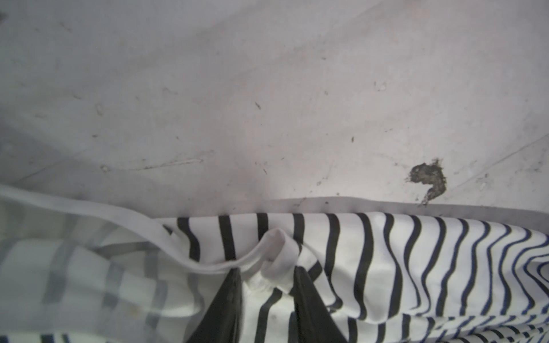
So how far away from us is the small brown fleck seen at column 352, row 139 in this picture, in cm? Leave out the unit.

9.7

Camera distance of point column 286, row 106, in cm? Leave out the unit.

8.6

I need to know if point column 397, row 110 is closer than 5 centimeters to the camera.

No.

Given point column 494, row 217 and point column 214, row 257, return the one farther from the camera.

point column 494, row 217

I'd like the distance from the camera to point column 321, row 116. Give it in cm. Leave out the unit.

9.0

Give an estimate of the distance between point column 418, row 117 and the small brown fleck seen at column 352, row 139. Give it in cm. Leave out the unit.

3.8

depth from camera for point column 230, row 173
Give it in cm. Leave out the unit.

9.0

How far from the camera would you say point column 418, row 117 is, in cm? Leave out the unit.

10.1

